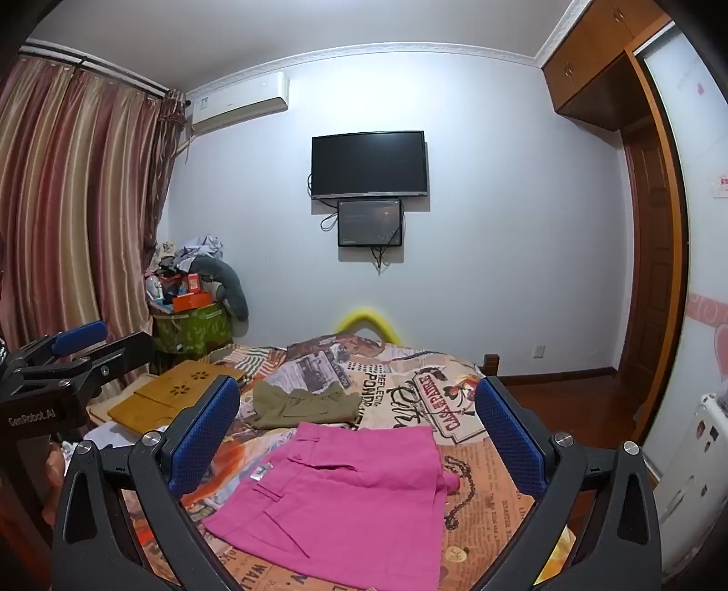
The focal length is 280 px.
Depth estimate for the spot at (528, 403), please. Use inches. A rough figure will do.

60in

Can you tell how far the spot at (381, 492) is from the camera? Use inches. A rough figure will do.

16in

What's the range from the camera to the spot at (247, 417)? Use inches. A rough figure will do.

27in

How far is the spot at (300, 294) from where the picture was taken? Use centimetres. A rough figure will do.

191cm

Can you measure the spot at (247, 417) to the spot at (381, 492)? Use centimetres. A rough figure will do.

45cm

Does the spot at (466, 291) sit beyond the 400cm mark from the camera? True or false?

false

